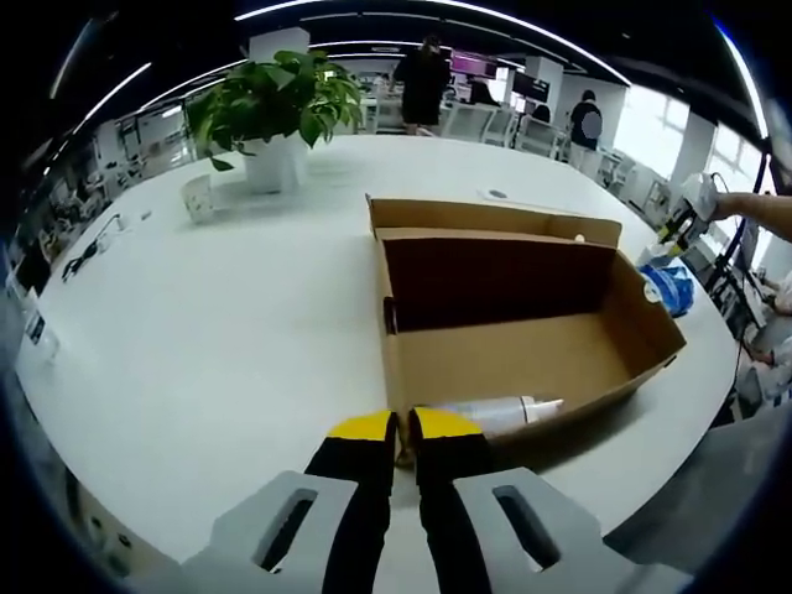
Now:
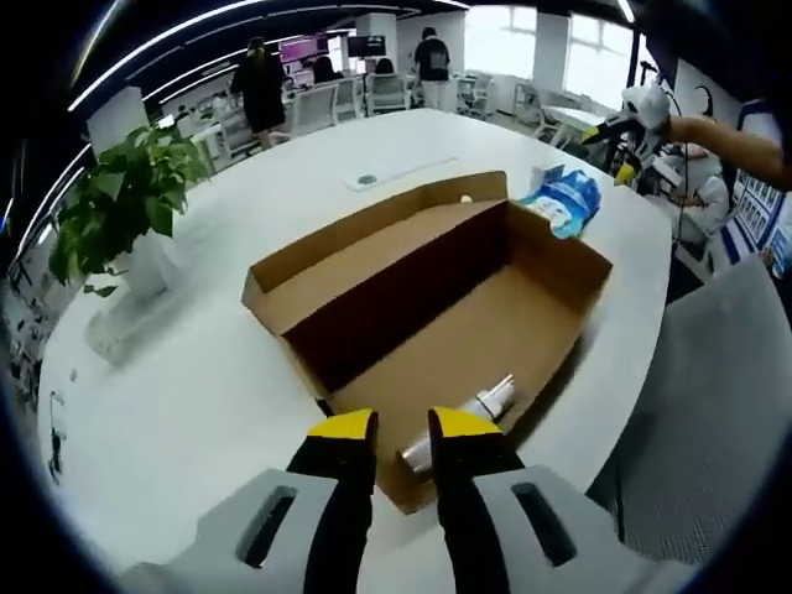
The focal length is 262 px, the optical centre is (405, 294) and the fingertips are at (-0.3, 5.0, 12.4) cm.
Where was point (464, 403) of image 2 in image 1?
[506, 399]
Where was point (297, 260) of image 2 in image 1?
[415, 214]
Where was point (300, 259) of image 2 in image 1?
[417, 215]
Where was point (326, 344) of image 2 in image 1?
[414, 283]
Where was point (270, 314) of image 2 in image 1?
[375, 233]
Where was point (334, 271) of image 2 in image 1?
[447, 231]
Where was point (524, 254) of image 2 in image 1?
[611, 311]
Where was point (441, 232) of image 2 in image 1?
[552, 240]
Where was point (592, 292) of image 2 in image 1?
[656, 360]
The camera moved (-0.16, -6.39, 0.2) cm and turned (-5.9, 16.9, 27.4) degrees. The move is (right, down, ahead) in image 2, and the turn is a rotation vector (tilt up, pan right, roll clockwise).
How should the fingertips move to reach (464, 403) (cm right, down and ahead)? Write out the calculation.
In image 1: (506, 399)
Lens distortion: large, but it has little effect on this depth
With the camera's turn undone = (506, 399) rotated by (5.9, -16.9, -27.4) degrees = (452, 328)
Disparity in y = 328 − 403 = -75 px
Pixels from centre = 328 − 294 = 34 px
Depth = (focal length × move down − pixels from centre × move ahead) / disparity = (262 × (-6.39) − 34 × 0.2) / (-75) = (-1674.18 − 6.8) / (-75) = -1680.98 / (-75) = 22.4 cm
Right of the camera ≈ 5.5 cm
Down from the camera ≈ 10.2 cm
From the fingertips = (right, down, depth) − fingertips = (5.5, 10.2, 22.4) − (-0.3, 5.0, 12.4) = (5.8, 5.2, 10.0) cm
Is that point where the fingertips would close? no
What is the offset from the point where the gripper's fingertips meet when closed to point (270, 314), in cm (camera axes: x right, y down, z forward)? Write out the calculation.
In image 1: (375, 233)
Lens distortion: small
With the camera's turn undone = (375, 233) rotated by (5.9, -16.9, -27.4) degrees = (256, 240)
Disparity in y = 240 − 314 = -74 px
Pixels from centre = 240 − 294 = -54 px
Depth = (focal length × move down − pixels from centre × move ahead) / disparity = (262 × (-6.39) − (-54) × 0.2) / (-74) = (-1674.18 − (-10.8)) / (-74) = -1663.38 / (-74) = 22.5 cm
Right of the camera ≈ -12.8 cm
Down from the camera ≈ 2.0 cm
From the fingertips = (right, down, depth) − fingertips = (-12.8, 2.0, 22.5) − (-0.3, 5.0, 12.4) = (-12.5, -3.0, 10.1) cm
Is that point where the fingertips would close? no
